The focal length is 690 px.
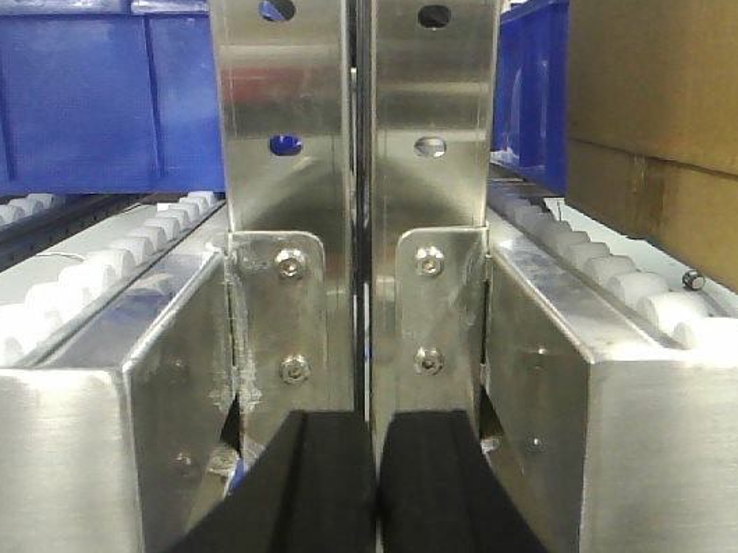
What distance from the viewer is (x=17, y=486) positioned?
159 mm

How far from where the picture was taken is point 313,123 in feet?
0.874

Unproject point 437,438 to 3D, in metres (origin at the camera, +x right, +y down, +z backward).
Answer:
(0.009, 0.022, -0.096)

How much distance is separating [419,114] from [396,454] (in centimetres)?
20.2

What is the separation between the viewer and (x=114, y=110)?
0.685 m

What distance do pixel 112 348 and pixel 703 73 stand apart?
0.919 feet

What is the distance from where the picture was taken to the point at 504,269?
0.275 metres

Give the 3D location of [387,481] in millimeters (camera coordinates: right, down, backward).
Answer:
(2, 26, -88)

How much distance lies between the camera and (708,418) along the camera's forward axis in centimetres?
17.2

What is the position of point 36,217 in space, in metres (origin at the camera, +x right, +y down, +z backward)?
(-0.411, -0.073, -0.852)

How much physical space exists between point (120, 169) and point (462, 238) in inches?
20.67

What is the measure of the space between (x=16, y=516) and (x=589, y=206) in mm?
416

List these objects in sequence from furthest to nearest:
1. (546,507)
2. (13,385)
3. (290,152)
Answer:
1. (290,152)
2. (546,507)
3. (13,385)

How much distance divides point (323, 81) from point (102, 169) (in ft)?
1.724

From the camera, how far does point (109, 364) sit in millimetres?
155

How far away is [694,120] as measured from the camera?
1.072ft

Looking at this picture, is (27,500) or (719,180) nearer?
(27,500)

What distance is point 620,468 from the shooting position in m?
0.172

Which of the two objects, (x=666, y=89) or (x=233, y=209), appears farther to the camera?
(x=666, y=89)

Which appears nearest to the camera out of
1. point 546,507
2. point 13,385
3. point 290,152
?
point 13,385

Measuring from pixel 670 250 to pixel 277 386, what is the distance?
223mm

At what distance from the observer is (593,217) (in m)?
0.481

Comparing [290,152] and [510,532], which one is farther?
[290,152]
